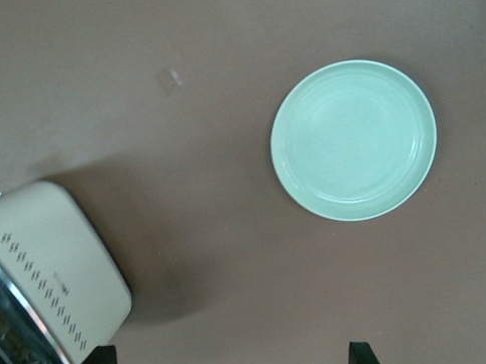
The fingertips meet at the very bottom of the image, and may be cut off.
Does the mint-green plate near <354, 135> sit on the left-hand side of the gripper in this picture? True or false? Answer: false
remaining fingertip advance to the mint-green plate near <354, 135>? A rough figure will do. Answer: 34 centimeters
